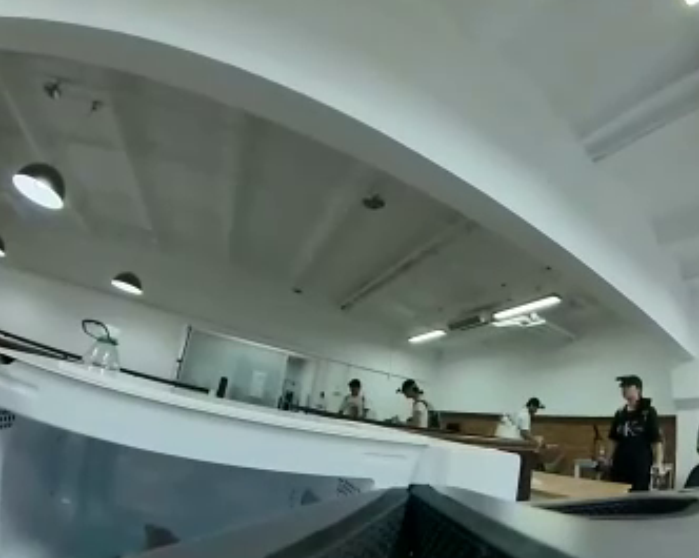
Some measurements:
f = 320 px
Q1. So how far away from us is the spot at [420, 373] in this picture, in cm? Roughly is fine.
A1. It's roughly 510cm from the lens.

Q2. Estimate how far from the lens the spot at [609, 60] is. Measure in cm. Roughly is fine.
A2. It's about 158cm away.

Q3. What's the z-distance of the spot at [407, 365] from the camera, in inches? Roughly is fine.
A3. 204in.

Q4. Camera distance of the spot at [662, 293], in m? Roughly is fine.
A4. It's 2.38m away.

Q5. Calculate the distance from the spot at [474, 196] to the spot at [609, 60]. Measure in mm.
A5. Best guess: 1592mm.

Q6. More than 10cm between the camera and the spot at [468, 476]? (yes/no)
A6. Yes

